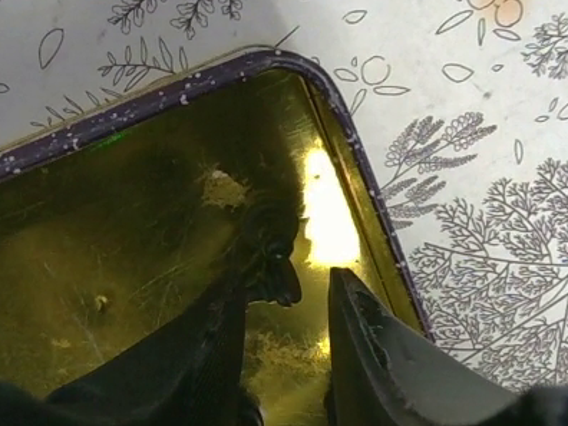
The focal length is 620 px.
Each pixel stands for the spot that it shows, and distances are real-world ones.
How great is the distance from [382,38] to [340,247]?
0.06m

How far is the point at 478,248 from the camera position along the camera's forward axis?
0.19m

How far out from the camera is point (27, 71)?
16.3cm

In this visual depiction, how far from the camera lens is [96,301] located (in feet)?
0.59

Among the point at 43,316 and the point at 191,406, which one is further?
the point at 43,316

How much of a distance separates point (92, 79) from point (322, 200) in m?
0.07

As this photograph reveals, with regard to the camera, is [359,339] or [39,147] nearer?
[359,339]

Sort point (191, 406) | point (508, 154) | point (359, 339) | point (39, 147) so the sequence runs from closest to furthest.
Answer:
point (191, 406)
point (359, 339)
point (39, 147)
point (508, 154)

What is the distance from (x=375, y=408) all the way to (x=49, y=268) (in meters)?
0.13

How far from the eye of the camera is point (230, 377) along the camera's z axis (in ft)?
0.37

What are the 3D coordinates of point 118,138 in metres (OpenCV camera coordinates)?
(-0.044, -0.020, 0.166)

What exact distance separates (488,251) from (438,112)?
0.05 m

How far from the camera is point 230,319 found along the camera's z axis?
4.55 inches

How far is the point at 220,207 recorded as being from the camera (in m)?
0.17

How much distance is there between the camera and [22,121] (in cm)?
16.7

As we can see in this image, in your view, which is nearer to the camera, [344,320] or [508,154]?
[344,320]

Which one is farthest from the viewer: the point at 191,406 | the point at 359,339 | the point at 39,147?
the point at 39,147

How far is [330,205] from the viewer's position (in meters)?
0.18

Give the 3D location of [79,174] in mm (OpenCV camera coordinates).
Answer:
(-55, -10, 167)

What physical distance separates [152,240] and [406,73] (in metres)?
0.09

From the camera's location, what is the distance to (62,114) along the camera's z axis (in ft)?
0.55

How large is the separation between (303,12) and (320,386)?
4.45 inches

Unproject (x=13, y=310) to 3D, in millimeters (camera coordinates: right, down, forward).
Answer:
(-77, 28, 177)
